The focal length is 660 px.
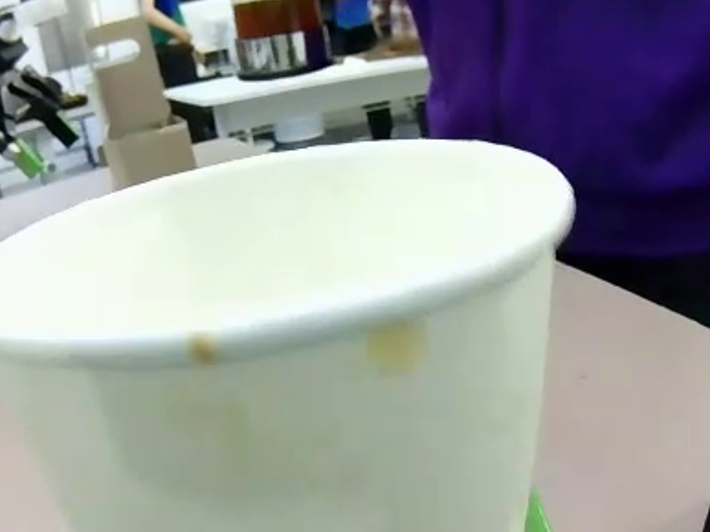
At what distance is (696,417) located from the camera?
0.934 ft

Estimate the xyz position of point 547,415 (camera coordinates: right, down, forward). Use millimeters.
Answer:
(93, 70, 306)

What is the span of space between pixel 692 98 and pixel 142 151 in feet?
1.789

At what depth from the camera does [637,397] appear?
30.7 cm

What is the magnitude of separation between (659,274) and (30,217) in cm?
74.2

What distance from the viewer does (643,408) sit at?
11.78 inches

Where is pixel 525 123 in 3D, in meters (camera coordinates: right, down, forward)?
(0.132, -0.110, 0.499)

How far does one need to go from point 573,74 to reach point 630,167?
79mm

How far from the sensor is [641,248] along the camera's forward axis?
493mm

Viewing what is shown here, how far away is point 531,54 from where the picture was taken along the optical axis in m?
0.478

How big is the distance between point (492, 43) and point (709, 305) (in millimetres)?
276

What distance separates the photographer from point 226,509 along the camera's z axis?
64mm

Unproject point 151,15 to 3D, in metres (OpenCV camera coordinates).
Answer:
(-1.341, -1.728, 4.207)

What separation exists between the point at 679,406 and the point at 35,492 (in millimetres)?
318

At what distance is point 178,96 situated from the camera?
1.977 meters

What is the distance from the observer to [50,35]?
5766 mm

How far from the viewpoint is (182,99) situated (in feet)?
6.380
